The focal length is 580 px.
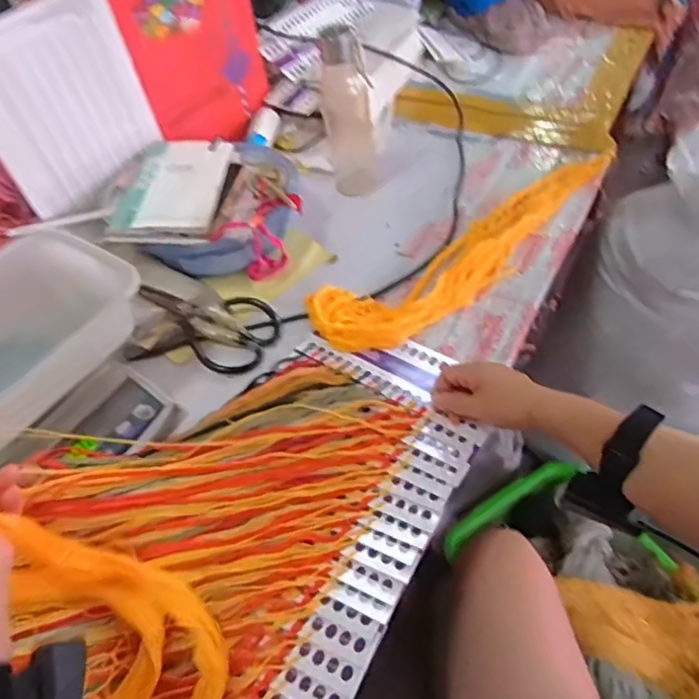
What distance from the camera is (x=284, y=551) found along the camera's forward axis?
53.8 centimetres

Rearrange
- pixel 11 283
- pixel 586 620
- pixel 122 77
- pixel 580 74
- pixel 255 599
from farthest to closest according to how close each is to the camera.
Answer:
pixel 580 74, pixel 586 620, pixel 122 77, pixel 11 283, pixel 255 599

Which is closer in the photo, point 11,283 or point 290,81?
point 11,283

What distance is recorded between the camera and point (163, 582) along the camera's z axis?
20.17 inches

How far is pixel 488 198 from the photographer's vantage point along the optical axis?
86.7 cm

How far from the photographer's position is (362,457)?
593mm

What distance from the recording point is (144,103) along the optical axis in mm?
835

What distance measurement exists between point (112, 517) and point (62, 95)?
539 millimetres

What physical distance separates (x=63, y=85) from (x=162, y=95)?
0.499ft

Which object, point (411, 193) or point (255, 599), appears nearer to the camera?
point (255, 599)

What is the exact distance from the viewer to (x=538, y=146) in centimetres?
92.8

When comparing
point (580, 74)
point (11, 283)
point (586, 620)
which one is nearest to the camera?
point (11, 283)

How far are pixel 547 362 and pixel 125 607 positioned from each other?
828 mm

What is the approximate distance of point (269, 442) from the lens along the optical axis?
59.8 centimetres

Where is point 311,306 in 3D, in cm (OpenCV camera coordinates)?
(-4.8, -5.4, 72.5)

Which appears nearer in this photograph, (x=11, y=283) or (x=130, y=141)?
(x=11, y=283)

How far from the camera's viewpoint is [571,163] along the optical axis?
2.923ft

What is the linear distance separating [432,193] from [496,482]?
563mm

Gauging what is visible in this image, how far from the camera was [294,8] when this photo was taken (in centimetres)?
107.2

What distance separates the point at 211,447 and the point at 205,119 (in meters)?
0.578

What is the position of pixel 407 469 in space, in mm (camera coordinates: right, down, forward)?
(58, 120, 581)

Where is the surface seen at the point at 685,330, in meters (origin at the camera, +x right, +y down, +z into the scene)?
(0.488, -0.028, 0.841)

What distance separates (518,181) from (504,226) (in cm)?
10.8
